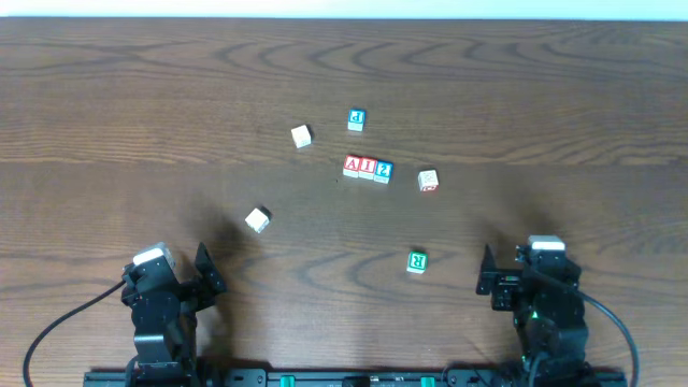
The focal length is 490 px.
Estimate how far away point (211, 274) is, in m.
0.729
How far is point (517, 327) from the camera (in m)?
0.673
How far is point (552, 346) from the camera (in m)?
0.582
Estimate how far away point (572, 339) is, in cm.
56.0
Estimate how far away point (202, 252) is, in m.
0.754
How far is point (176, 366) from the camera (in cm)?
60.5
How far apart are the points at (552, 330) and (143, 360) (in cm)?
48.9
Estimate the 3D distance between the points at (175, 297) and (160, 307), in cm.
2.1
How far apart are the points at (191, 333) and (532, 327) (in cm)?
44.5
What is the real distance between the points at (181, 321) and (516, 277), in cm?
45.7
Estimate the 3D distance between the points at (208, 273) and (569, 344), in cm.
49.5
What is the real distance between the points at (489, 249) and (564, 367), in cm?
21.1
